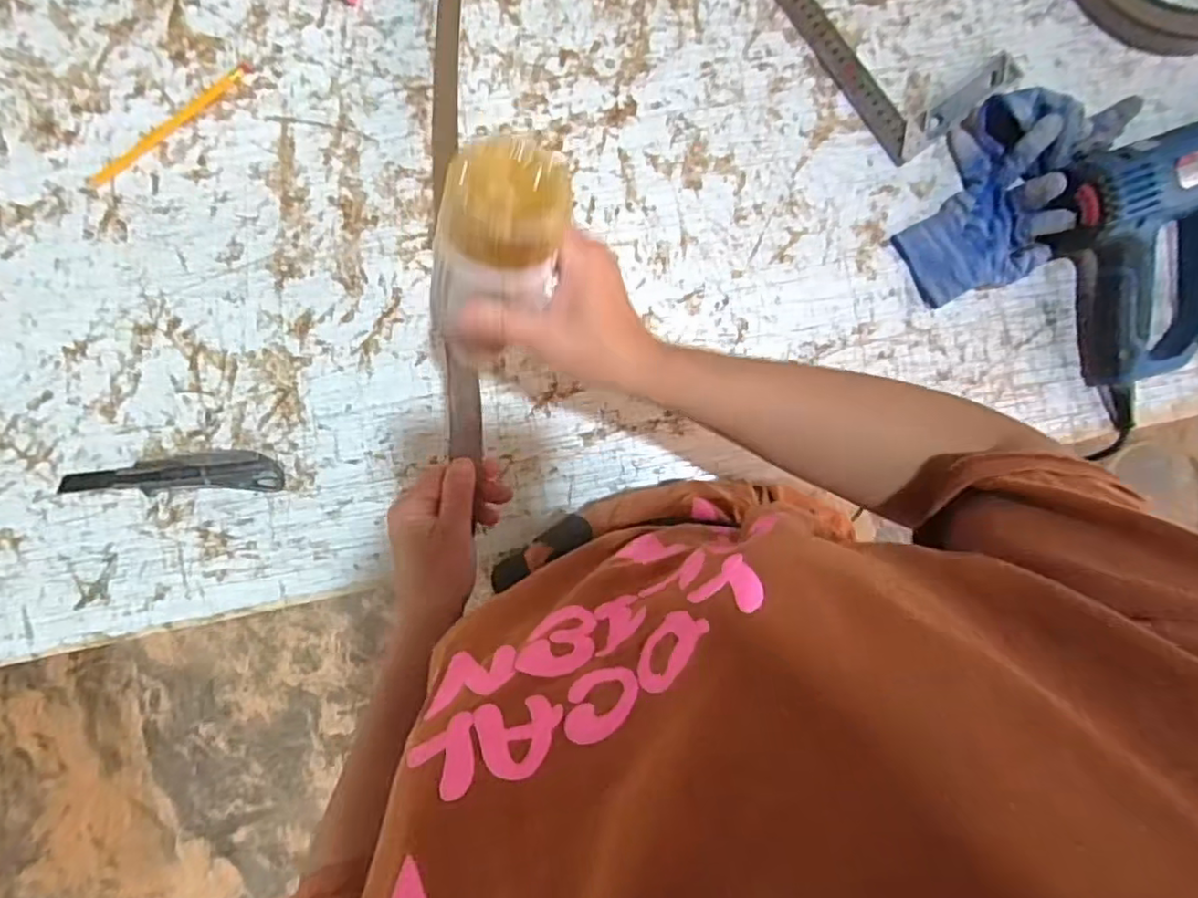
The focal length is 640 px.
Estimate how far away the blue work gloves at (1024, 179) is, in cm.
54.4
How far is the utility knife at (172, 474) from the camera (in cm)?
53.8
